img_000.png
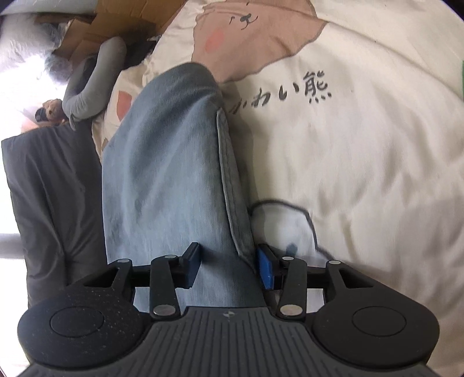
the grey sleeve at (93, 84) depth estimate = 0.44 m
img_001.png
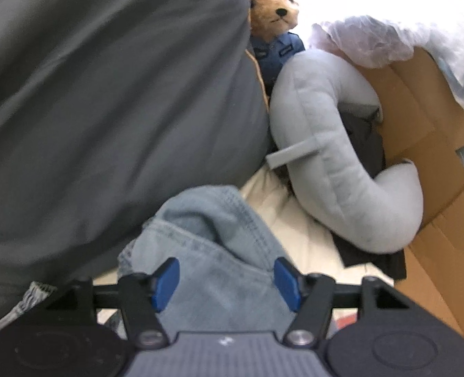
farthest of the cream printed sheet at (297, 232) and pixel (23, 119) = the cream printed sheet at (297, 232)
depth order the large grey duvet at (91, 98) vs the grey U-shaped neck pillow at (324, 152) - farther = the grey U-shaped neck pillow
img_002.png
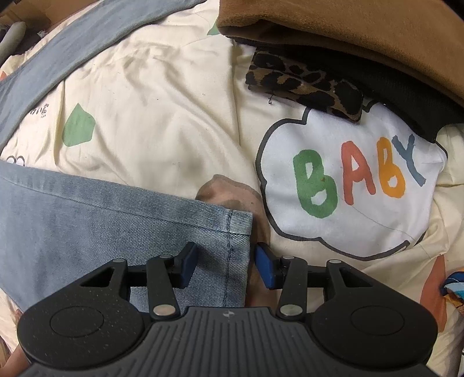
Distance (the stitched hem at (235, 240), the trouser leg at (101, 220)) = 0.12 m
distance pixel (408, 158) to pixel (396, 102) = 0.05 m
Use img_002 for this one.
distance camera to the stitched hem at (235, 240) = 0.15 m
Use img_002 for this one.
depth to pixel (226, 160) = 0.16 m
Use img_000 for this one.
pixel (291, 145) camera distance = 0.15 m
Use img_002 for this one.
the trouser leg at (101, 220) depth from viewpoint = 0.17 m
